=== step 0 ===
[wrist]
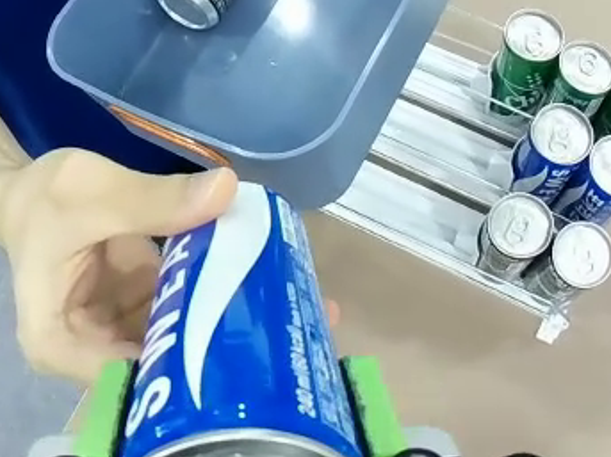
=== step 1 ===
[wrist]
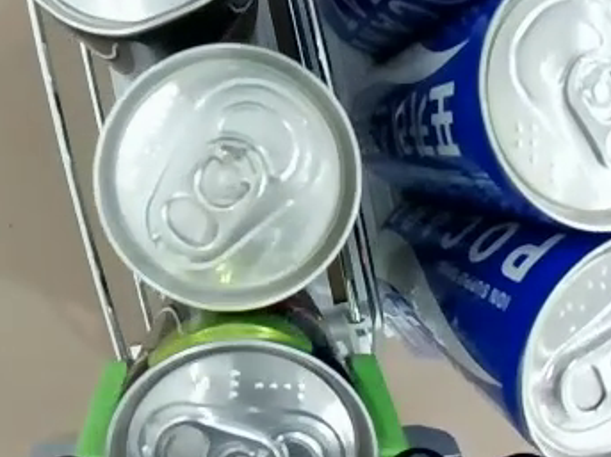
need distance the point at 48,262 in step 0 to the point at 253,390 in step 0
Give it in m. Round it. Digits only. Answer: 0.14
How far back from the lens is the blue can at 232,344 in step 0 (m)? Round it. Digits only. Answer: 0.13
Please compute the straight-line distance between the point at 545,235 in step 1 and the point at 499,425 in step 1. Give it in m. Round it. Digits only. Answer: 0.17
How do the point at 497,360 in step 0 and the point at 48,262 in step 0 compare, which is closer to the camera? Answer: point at 48,262 in step 0
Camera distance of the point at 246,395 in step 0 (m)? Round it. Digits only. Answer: 0.11
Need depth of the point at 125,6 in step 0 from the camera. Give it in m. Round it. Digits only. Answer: 0.41
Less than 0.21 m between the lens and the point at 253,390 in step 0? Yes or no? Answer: yes
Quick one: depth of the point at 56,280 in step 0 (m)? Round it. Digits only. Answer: 0.23
